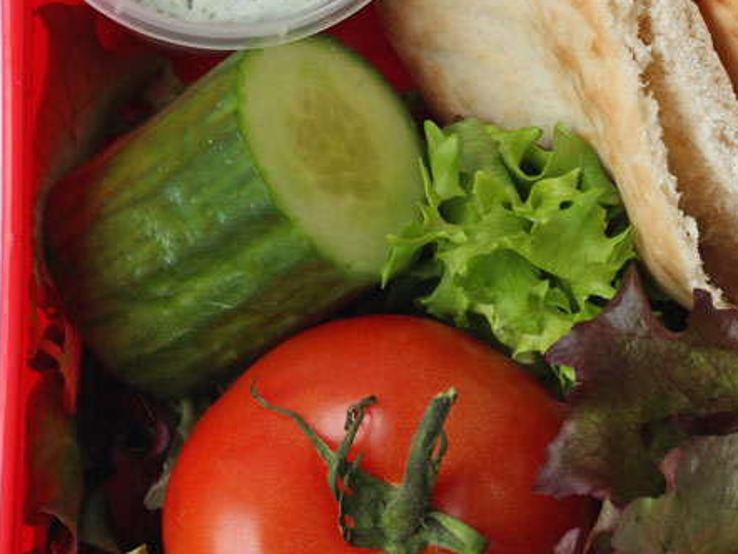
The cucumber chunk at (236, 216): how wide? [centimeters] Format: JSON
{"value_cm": 4.3}
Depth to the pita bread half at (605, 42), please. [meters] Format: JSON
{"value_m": 0.363}
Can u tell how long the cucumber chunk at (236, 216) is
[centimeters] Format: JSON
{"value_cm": 6.5}
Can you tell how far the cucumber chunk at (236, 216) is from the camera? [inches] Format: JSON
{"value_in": 14.7}
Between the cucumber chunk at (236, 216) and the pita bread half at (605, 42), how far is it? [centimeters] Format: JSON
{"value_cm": 6.5}
